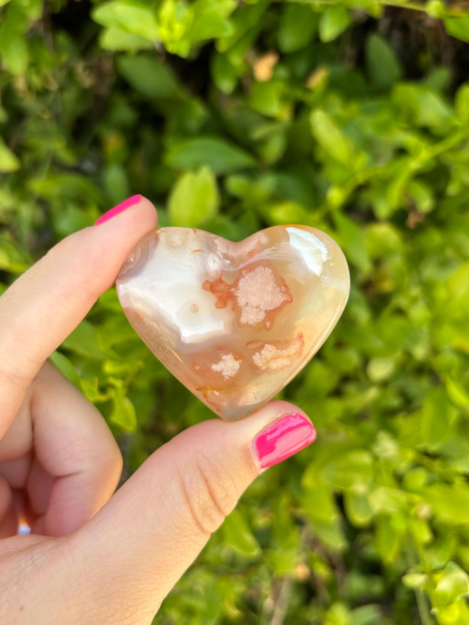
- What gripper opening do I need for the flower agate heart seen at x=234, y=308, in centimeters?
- Roughly 5.8 centimeters
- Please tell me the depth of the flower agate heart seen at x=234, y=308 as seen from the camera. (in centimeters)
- Roughly 20.0 centimeters
